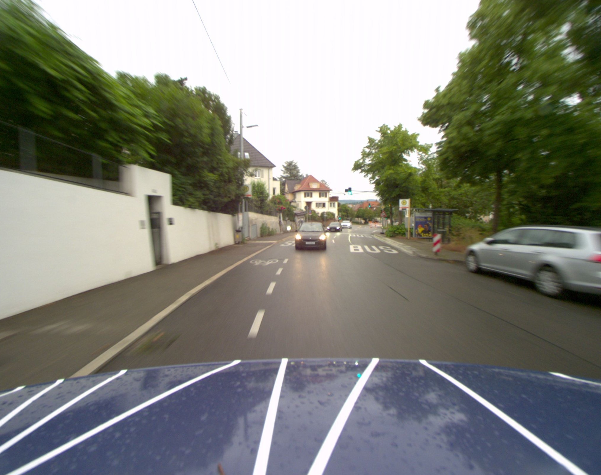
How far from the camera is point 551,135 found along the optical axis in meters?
8.85

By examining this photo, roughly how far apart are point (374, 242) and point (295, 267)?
13.5 meters

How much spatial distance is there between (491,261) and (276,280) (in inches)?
228

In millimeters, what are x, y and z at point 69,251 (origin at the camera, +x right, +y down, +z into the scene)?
(-4534, 270, 4993)

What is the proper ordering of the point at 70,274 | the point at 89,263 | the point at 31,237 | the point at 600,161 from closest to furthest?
1. the point at 31,237
2. the point at 70,274
3. the point at 89,263
4. the point at 600,161

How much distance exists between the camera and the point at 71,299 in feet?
16.3

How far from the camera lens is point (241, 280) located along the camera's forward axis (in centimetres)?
751

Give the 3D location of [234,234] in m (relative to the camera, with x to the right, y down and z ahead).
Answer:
(-4.19, -0.17, 16.45)

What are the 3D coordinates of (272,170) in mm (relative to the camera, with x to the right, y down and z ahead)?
(-5173, -11503, 45493)

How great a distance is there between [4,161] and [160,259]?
14.5ft

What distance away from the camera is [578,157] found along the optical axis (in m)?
9.74

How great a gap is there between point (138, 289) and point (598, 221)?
17567 millimetres

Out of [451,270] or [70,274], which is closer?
[70,274]

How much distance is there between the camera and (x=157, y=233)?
28.2 feet

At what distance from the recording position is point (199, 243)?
11415 mm

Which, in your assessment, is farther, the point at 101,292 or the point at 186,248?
the point at 186,248

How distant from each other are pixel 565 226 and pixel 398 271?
32.1ft

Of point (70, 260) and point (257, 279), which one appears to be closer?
point (70, 260)

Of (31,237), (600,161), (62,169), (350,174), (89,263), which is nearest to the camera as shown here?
(31,237)

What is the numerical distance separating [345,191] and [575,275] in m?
33.9

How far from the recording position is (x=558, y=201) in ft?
45.0

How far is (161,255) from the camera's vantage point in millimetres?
8719

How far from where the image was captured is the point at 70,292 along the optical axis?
4953 mm
